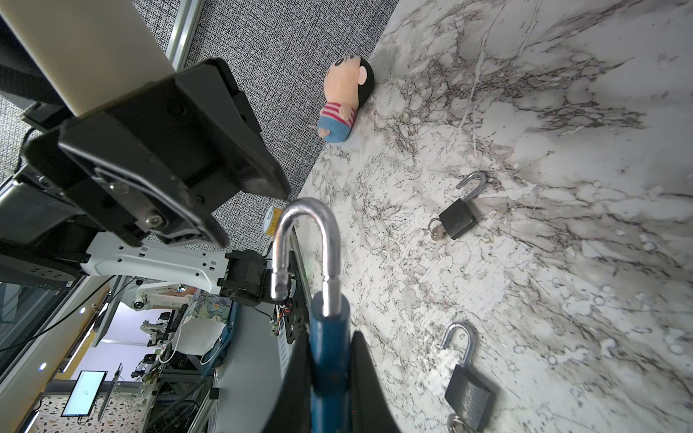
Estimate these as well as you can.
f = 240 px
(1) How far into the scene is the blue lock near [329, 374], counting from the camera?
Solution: 7.4 cm
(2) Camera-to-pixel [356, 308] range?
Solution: 34.3 cm
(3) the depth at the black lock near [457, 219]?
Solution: 24.4 cm
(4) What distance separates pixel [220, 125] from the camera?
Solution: 10.5 cm
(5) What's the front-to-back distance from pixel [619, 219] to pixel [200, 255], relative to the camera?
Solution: 26.6 cm
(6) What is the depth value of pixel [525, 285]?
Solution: 18.9 cm
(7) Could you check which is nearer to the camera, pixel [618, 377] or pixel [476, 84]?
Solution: Pixel [618, 377]
